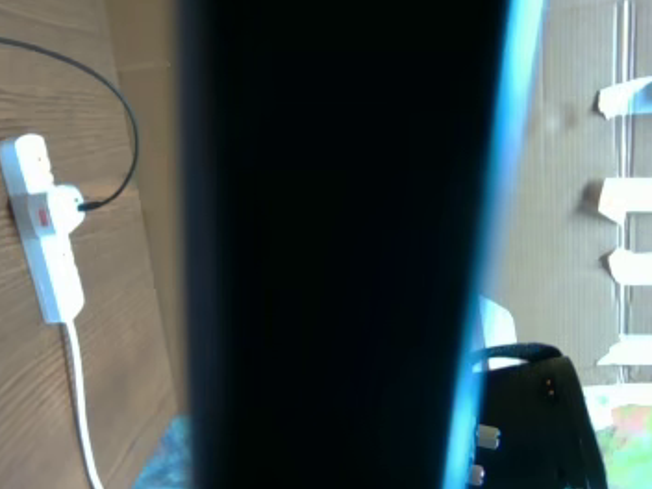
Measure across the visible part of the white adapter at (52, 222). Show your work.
Real span ≈ 20.4 cm
Opposite edges: (28, 133), (77, 312)
Span in pixels = √((77 − 28)² + (312 − 133)²) = 186 px
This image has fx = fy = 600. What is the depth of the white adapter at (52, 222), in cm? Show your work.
Distance from the camera = focal length × real span / span in pixels = 600 × 20.4 / 186 = 65.8 cm
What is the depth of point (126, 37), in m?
0.940
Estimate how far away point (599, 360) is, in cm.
94.1
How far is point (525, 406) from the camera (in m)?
0.222
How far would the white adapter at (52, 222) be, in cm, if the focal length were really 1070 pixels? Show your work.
Distance from the camera = focal length × real span / span in pixels = 1070 × 20.4 / 186 = 117.4 cm
